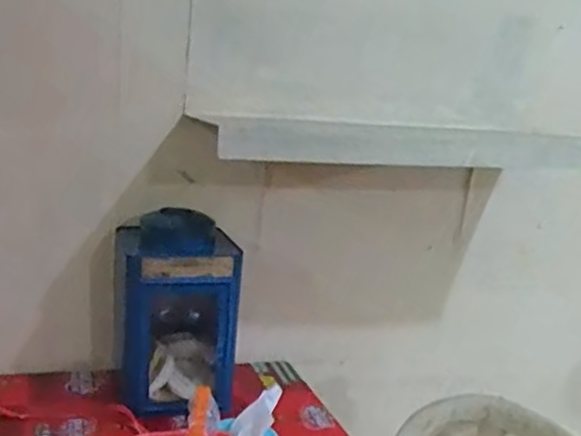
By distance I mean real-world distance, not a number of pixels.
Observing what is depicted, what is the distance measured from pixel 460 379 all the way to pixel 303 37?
100.3 cm

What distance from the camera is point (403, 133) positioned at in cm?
127.5

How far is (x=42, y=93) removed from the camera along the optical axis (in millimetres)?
1394

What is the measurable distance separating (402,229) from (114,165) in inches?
29.71

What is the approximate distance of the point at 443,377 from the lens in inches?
72.47

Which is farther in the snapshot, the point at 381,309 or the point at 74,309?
the point at 381,309

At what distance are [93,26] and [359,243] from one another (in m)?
0.834

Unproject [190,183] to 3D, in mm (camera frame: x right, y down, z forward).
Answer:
(-238, -79, 1512)

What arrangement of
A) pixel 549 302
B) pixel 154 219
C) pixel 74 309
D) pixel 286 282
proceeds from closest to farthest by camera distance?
pixel 154 219 → pixel 74 309 → pixel 286 282 → pixel 549 302

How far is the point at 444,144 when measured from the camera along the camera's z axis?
1.283 m

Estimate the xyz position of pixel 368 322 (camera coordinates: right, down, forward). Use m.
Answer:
(0.205, 0.290, 1.790)

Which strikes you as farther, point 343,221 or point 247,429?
point 343,221

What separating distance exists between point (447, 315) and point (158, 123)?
929 millimetres

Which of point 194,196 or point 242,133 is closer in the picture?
point 242,133

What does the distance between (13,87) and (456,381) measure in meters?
1.377

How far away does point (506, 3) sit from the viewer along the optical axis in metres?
1.771

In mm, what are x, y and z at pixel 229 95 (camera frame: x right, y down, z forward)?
(-149, -275, 1533)

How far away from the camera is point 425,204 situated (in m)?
1.734

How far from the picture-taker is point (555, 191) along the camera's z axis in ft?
5.850

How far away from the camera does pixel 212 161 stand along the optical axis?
1.521 meters

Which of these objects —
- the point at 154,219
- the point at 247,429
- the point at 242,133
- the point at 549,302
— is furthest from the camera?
the point at 549,302

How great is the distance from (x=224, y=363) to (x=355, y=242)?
553 mm

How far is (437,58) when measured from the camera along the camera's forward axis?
1731mm
